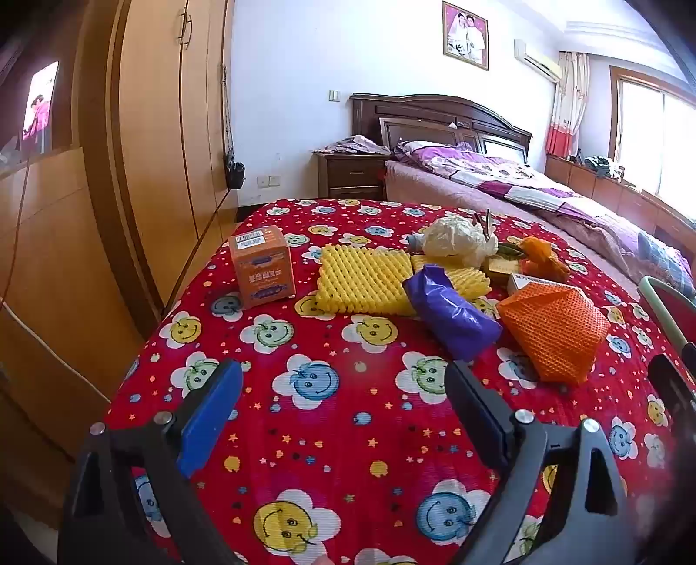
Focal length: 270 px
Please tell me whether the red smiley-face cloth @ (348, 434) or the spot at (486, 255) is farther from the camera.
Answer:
spot at (486, 255)
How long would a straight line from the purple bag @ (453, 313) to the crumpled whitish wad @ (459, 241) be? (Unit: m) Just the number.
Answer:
0.089
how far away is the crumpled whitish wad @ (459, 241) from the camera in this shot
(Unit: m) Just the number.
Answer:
0.224
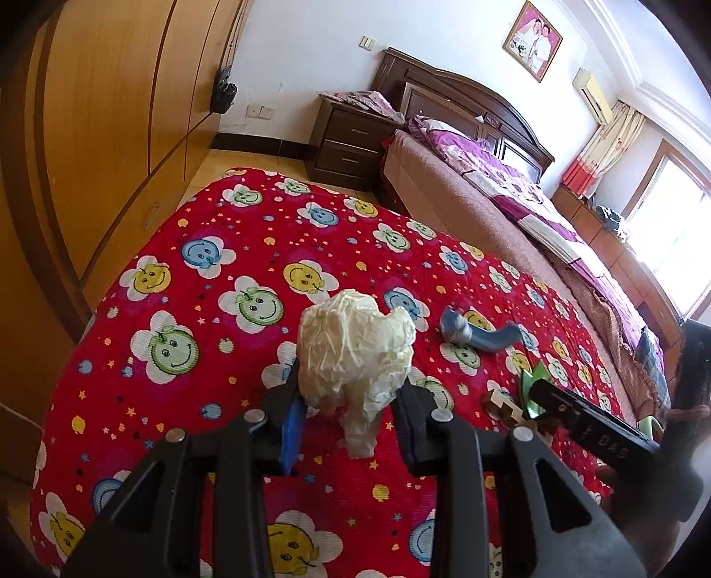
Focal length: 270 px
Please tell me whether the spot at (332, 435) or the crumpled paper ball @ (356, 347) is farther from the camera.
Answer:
spot at (332, 435)
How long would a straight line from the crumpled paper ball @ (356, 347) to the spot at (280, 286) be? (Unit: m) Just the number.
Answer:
0.100
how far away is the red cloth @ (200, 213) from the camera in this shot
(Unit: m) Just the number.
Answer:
0.191
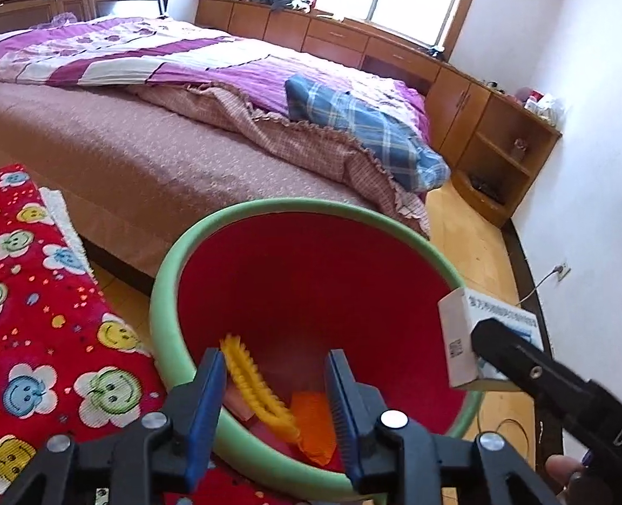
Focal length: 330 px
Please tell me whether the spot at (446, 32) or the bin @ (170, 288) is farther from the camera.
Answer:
spot at (446, 32)
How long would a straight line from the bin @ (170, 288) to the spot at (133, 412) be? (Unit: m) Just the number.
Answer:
0.073
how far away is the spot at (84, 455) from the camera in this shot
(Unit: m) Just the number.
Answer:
0.056
